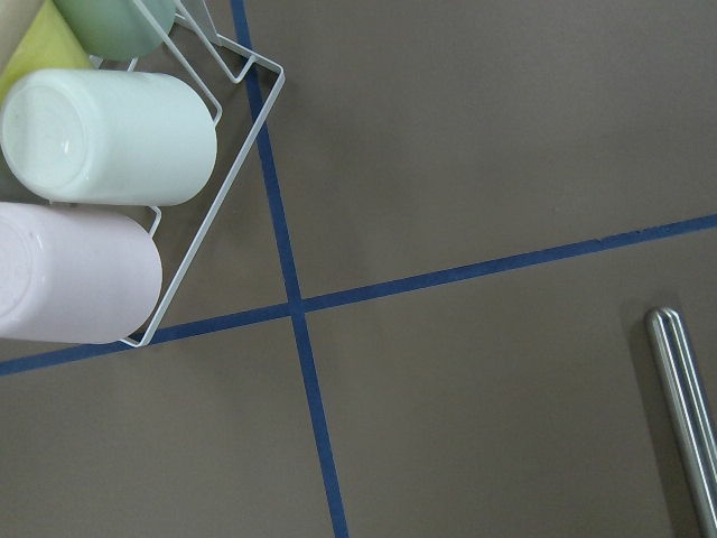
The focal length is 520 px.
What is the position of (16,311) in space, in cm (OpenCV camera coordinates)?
(-14.4, 1.6, 21.8)

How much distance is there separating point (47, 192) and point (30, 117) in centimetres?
3.3

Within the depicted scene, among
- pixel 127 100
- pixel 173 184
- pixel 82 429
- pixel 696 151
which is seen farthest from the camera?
pixel 696 151

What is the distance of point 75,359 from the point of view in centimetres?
37.5

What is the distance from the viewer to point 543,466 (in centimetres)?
37.9

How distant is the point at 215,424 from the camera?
0.374 meters

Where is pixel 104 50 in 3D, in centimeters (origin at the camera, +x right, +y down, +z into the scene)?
(-15.0, -13.1, 30.7)

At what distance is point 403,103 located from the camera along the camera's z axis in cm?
39.9

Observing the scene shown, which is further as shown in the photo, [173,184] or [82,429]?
[82,429]

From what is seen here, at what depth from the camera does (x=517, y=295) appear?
0.389 m

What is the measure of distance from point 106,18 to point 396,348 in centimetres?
27.2

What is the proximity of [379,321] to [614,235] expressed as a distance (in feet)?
0.624

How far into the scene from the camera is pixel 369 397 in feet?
1.243

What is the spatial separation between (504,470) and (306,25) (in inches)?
14.37

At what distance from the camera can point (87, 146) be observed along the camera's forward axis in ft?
0.745

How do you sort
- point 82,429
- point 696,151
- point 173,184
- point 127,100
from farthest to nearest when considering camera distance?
1. point 696,151
2. point 82,429
3. point 173,184
4. point 127,100

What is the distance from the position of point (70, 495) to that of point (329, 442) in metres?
0.187

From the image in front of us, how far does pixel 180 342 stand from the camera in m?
0.378

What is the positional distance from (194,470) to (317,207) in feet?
0.684

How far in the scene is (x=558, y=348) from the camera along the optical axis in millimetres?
387

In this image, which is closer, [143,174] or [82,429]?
[143,174]

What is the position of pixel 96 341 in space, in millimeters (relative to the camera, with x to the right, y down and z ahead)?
(-141, 37, 279)

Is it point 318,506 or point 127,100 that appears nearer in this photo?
point 127,100
